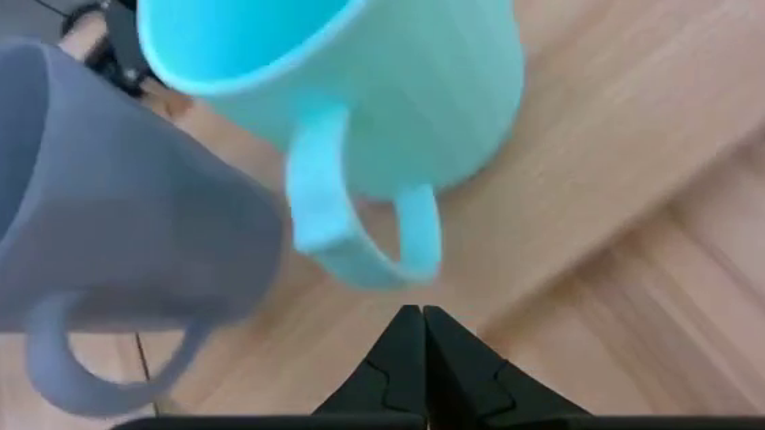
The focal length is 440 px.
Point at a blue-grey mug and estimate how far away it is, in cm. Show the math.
Position in the image: (119, 232)
Edge pixels: (12, 331), (159, 118)
Apparent span = √((159 - 12)² + (331 - 118)²) = 259 px
Real span ≈ 7.3 cm
Depth = focal length · real span / apparent span = 440 · 7.3 / 259 = 12.4 cm
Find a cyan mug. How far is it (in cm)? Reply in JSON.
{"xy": [372, 82], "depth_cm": 9.3}
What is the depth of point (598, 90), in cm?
14.9
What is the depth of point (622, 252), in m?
0.171
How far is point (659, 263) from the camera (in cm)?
16.5
